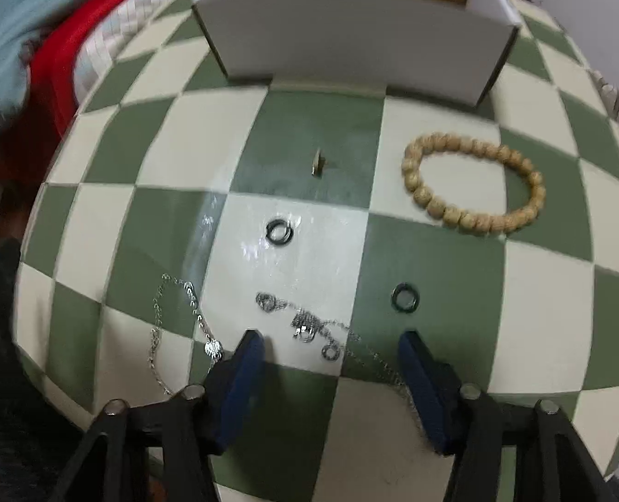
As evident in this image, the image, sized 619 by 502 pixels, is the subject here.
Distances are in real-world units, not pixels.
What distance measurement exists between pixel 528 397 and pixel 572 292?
66mm

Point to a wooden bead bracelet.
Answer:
(475, 188)

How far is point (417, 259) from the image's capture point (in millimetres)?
126

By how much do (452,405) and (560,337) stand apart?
106 mm

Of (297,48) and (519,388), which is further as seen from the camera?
(297,48)

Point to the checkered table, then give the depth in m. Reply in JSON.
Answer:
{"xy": [540, 315], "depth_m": 0.110}

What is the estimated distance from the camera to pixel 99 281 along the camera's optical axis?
0.483 feet

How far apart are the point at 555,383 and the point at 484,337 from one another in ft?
0.20

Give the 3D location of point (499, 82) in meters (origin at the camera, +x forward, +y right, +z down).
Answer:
(0.147, 0.136, -0.127)

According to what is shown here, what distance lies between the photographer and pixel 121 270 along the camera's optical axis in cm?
14.6

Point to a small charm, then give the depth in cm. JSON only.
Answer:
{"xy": [317, 163], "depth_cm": 14.0}

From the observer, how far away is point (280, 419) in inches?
4.58

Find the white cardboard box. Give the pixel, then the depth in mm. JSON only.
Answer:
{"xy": [355, 38], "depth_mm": 122}

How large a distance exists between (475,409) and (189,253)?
143mm

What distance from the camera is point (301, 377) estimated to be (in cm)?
12.0

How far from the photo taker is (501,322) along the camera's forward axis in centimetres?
11.3

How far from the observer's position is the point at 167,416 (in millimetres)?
61

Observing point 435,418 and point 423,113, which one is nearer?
point 435,418

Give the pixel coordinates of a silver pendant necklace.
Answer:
(307, 326)

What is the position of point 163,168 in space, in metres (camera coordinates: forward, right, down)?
(0.159, -0.093, -0.053)

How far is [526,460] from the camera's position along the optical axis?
4.0cm
